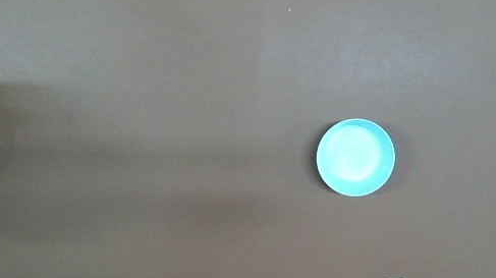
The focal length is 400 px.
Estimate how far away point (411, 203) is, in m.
0.653
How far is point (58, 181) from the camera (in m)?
0.660
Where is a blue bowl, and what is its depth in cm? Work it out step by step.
Position in the image: (355, 156)
Opposite edges: (317, 157), (394, 157)
Size in pixels = 394 − 317 = 77 px
Real size ≈ 12.1 cm
Depth = focal length × real size / size in pixels = 400 × 12.1 / 77 = 62.9 cm
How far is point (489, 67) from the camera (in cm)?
62.4
